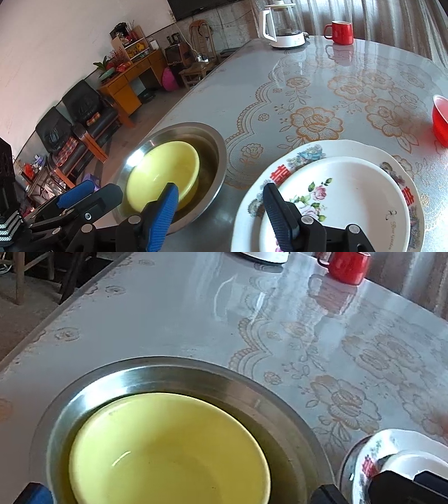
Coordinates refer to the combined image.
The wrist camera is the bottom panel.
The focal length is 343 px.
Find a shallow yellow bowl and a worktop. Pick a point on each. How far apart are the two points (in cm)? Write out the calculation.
Shallow yellow bowl: at (169, 474), depth ≈ 22.3 cm
Worktop: at (183, 312), depth ≈ 41.6 cm
Gap across the image ≈ 15.1 cm
Depth gap = 41.6 - 22.3 = 19.3 cm
Distance = √(gap across the image² + depth gap²) = √(15.1² + 19.3²) = 24.5 cm
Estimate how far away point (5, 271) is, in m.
2.033
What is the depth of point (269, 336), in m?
0.419
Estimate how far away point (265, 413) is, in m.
0.238
